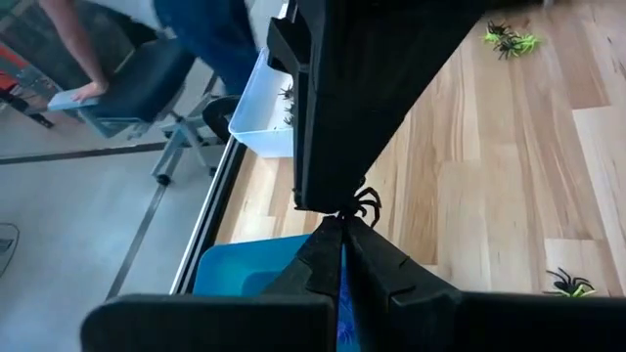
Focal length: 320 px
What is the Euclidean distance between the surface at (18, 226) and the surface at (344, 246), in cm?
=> Around 321.5 centimeters
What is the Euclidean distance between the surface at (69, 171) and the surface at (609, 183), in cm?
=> Around 318.6 centimeters
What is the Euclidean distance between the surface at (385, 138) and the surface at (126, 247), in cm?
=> Around 204.6 centimeters
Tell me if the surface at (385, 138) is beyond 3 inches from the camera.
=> Yes
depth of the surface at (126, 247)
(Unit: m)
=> Around 1.782 meters
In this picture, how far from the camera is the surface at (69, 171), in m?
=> Around 2.538 meters
